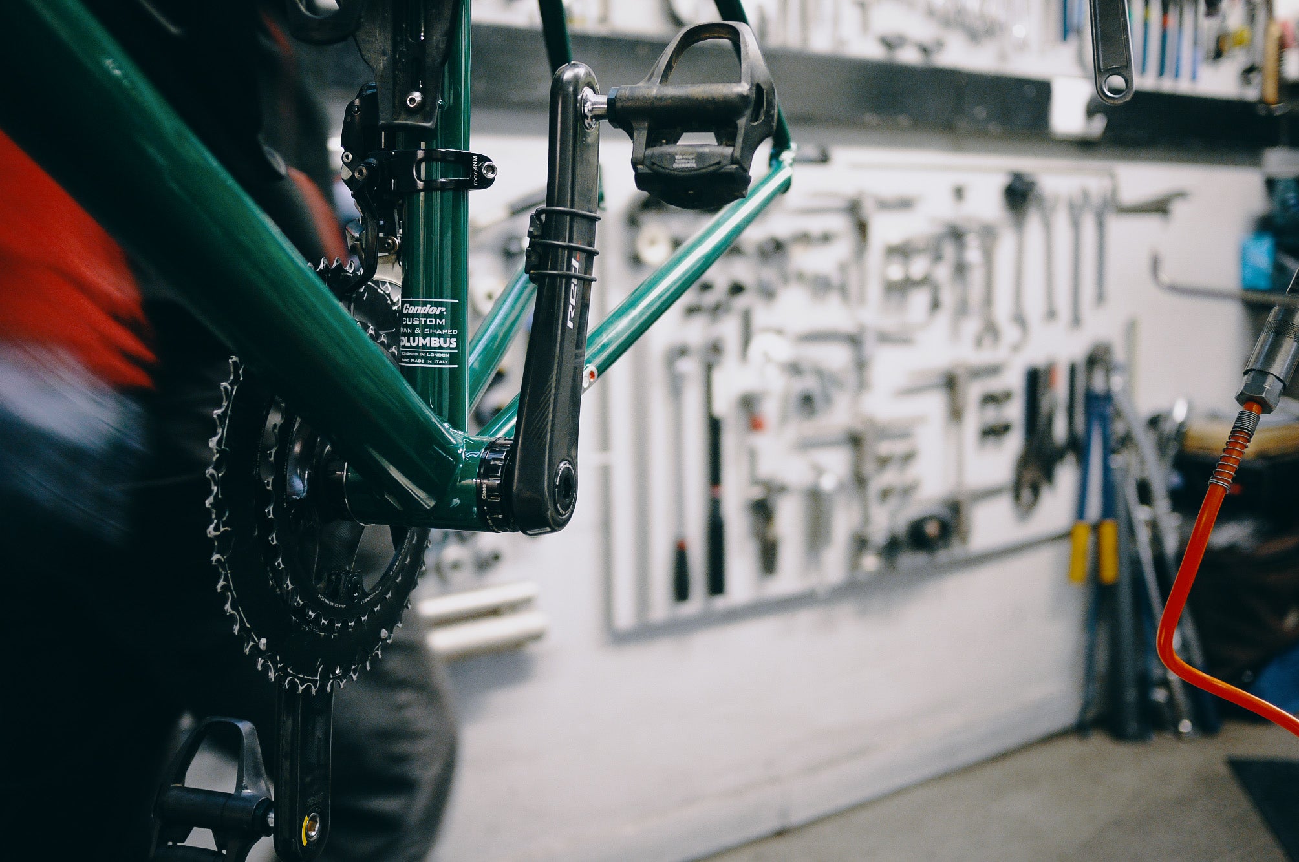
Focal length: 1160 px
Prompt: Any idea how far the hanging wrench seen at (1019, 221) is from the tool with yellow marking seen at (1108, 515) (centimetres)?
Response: 51

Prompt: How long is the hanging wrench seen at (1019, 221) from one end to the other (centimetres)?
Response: 27

